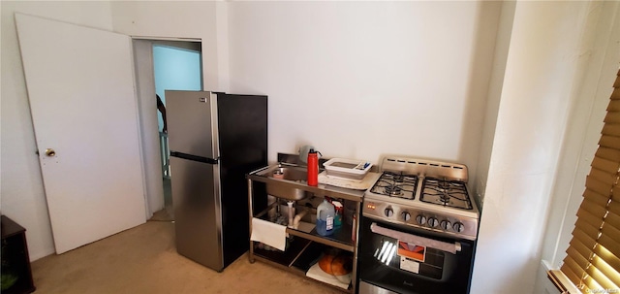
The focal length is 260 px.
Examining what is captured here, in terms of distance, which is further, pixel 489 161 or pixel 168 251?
pixel 168 251

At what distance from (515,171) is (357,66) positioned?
121cm

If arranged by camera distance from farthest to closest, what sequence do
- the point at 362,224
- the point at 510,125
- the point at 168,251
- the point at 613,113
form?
the point at 168,251 → the point at 362,224 → the point at 510,125 → the point at 613,113

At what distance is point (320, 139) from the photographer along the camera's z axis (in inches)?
87.3

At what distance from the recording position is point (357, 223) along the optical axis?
162cm

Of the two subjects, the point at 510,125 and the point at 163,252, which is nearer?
the point at 510,125

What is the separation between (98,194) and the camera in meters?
2.37

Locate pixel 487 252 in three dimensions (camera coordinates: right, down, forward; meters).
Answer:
(0.96, 0.57, 1.39)

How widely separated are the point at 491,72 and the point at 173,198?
8.21 ft

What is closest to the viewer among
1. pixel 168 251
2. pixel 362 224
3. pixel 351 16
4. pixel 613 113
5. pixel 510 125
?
pixel 613 113

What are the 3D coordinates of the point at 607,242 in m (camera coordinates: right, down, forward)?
(1.04, 0.33, 0.89)

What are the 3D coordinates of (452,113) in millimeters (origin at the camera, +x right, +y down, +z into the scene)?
(985, -234, 1770)

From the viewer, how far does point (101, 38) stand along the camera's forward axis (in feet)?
7.36

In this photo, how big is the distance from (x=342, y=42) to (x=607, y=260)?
71.3 inches

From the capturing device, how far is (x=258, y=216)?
2.12m

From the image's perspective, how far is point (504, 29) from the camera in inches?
55.8

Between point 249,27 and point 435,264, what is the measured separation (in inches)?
90.6

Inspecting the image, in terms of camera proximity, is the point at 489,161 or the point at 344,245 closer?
the point at 489,161

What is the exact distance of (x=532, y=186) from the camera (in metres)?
1.28

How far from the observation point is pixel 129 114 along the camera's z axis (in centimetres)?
250

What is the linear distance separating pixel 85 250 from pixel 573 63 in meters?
3.60

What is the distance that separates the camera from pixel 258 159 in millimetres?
2289

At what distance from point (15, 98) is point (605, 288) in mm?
3539
